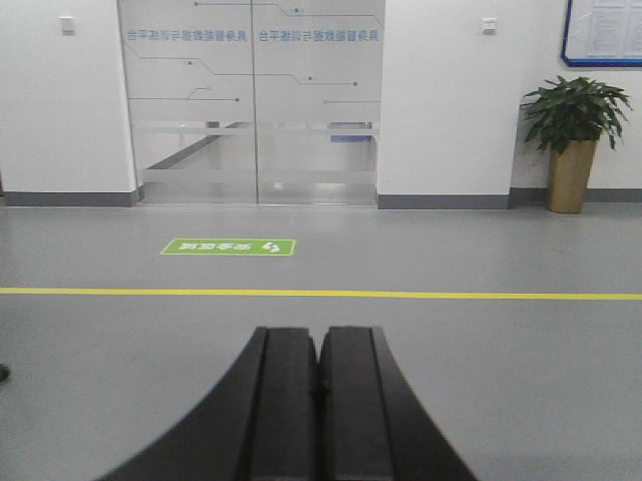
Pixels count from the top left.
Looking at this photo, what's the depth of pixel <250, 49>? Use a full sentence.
The camera sees pixel <250, 49> at a depth of 132.0in.
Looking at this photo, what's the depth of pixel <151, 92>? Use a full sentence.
The camera sees pixel <151, 92> at a depth of 135.6in.
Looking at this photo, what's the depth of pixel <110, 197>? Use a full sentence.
The camera sees pixel <110, 197> at a depth of 140.4in.
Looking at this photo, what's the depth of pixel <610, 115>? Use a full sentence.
The camera sees pixel <610, 115> at a depth of 126.6in.
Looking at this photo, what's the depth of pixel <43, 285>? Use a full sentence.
The camera sees pixel <43, 285> at a depth of 92.3in.
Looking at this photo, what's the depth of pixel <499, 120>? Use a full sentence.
The camera sees pixel <499, 120> at a depth of 133.1in.
